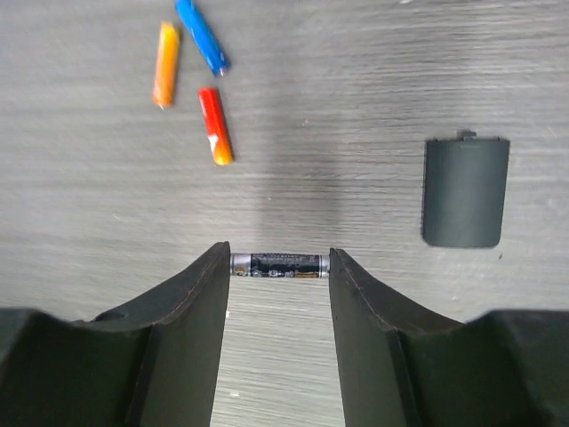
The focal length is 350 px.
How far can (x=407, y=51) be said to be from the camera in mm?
172

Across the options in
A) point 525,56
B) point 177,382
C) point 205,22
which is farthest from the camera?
point 205,22

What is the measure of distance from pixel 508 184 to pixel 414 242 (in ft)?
0.180

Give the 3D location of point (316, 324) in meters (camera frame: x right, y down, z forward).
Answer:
(0.019, 0.069, 0.216)

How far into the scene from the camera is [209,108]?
19.1 centimetres

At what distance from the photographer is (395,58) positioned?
0.572 feet

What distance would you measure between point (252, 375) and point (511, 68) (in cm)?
23.3

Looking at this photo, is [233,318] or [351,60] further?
[233,318]

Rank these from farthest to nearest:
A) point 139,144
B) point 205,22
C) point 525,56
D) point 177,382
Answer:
point 139,144, point 205,22, point 525,56, point 177,382

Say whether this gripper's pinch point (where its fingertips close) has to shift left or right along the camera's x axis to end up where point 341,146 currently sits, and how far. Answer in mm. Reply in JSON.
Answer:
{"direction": "right", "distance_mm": 33}

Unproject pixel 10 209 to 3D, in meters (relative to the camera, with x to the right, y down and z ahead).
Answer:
(-0.198, -0.003, 0.248)

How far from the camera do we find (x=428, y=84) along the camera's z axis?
17.4 centimetres

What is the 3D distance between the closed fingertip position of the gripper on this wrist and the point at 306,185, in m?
0.061

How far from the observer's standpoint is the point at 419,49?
0.562 ft

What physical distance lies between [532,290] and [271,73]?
183mm

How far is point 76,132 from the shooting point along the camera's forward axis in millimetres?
223

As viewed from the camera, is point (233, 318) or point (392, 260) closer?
point (392, 260)

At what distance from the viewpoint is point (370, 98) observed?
18.1 cm

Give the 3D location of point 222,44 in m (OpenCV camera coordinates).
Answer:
(-0.035, -0.093, 0.191)

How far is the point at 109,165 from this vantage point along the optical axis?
22.3 cm

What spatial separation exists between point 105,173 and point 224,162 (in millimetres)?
87

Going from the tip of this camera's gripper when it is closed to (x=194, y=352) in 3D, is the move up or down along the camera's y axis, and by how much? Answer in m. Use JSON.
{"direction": "down", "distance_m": 0.018}

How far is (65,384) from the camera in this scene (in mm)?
43

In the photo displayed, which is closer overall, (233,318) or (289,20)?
(289,20)

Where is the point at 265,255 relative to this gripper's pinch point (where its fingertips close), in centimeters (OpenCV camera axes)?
(-0.6, 0.0, 0.0)

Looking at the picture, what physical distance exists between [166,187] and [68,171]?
0.073 meters

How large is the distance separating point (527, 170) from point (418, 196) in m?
0.053
